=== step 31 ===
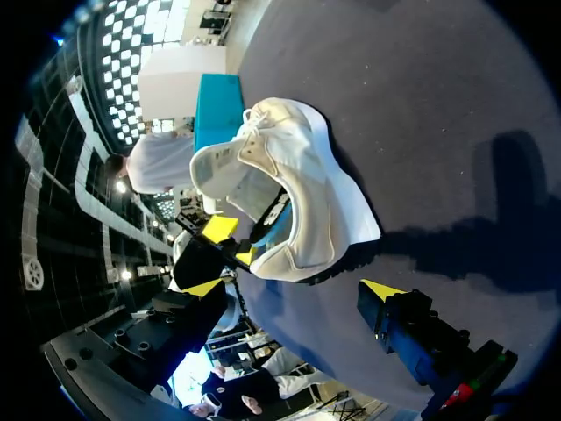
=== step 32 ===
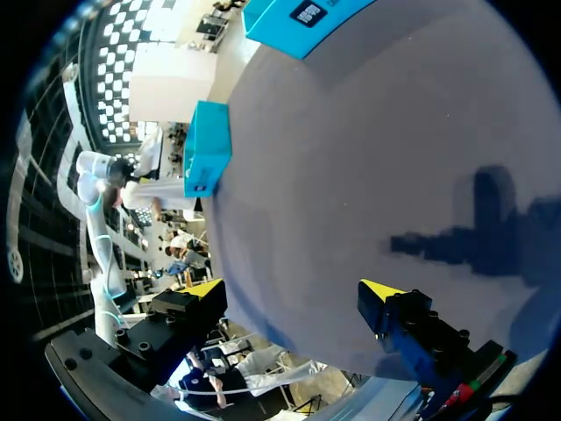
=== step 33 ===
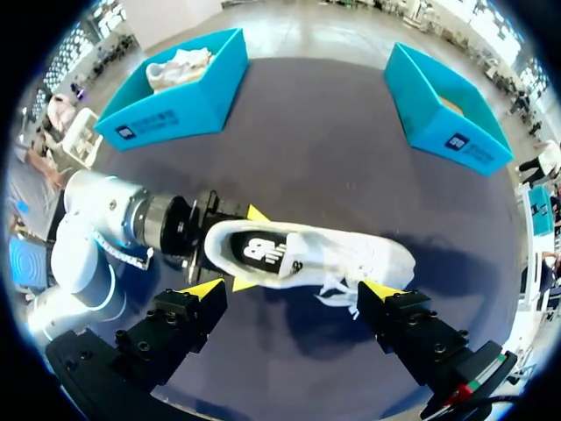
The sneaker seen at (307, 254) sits 7.1 inches from the camera.
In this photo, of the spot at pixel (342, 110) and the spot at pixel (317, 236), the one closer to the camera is the spot at pixel (317, 236).
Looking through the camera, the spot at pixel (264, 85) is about 14.8 inches away.
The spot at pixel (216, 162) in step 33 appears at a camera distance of 12.6 inches.
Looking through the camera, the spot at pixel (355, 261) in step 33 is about 7.7 inches away.
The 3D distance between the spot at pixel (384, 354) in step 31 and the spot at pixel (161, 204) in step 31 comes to 325.4 inches.
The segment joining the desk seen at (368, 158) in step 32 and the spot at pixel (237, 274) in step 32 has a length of 23.0 inches.
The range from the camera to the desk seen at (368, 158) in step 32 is 8.9 inches.
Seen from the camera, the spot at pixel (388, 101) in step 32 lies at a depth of 7.4 inches.
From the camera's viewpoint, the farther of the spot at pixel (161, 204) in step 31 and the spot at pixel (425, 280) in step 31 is the spot at pixel (161, 204) in step 31.
